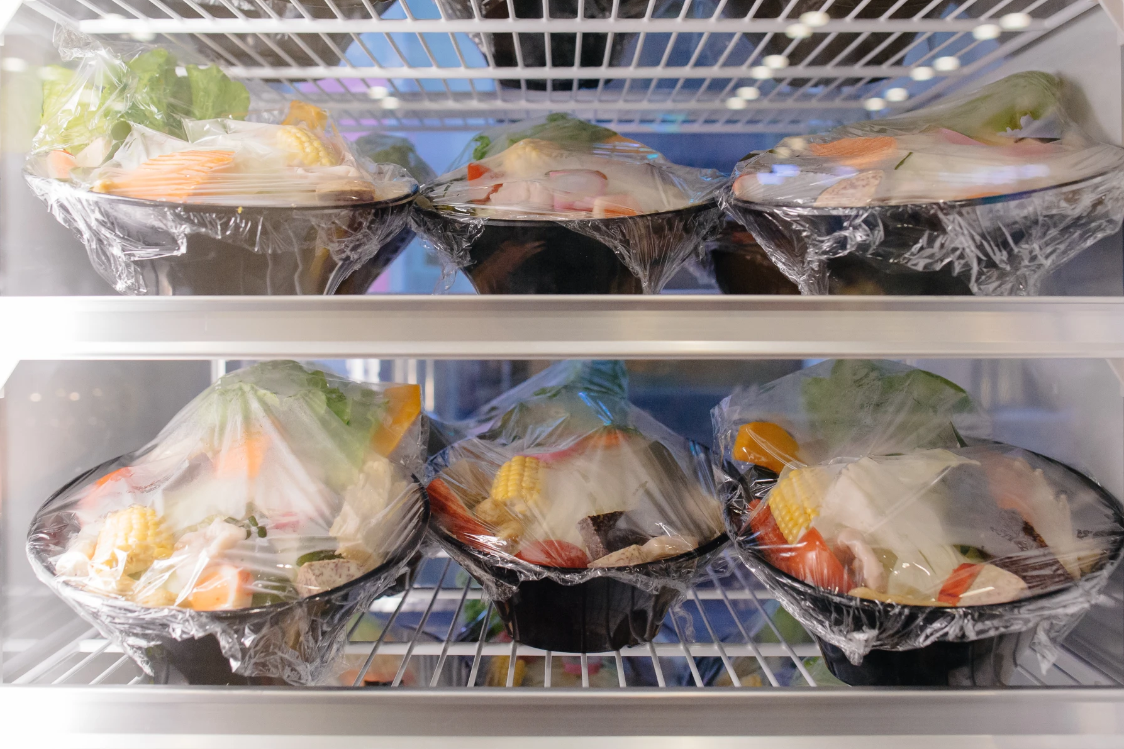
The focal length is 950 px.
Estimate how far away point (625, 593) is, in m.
0.50
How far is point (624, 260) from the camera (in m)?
0.52
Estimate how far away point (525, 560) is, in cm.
48.7
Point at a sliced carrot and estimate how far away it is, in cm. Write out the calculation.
Pixel: (168, 175)
Opposite edges: (97, 189), (232, 158)
Apparent size = √((232 − 97)² + (189 − 158)²) = 139 px
Physical size ≈ 7.0 cm
Depth = focal length × physical size / apparent size = 950 × 7.0 / 139 = 47.8 cm
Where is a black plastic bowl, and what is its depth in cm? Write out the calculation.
Pixel: (884, 615)
Opposite edges: (789, 609), (1120, 559)
Apparent size = √((1120 − 789)² + (609 − 559)²) = 335 px
Physical size ≈ 16.5 cm
Depth = focal length × physical size / apparent size = 950 × 16.5 / 335 = 46.8 cm
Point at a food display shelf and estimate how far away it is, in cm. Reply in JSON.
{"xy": [572, 330], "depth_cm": 45.6}
